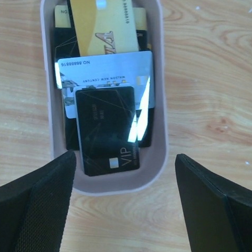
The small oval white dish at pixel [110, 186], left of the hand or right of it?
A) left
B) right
A)
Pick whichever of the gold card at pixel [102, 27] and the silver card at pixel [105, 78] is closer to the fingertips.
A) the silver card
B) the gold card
A)
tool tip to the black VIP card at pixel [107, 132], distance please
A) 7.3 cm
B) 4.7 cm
A)
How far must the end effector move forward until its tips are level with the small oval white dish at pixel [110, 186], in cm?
1.7 cm
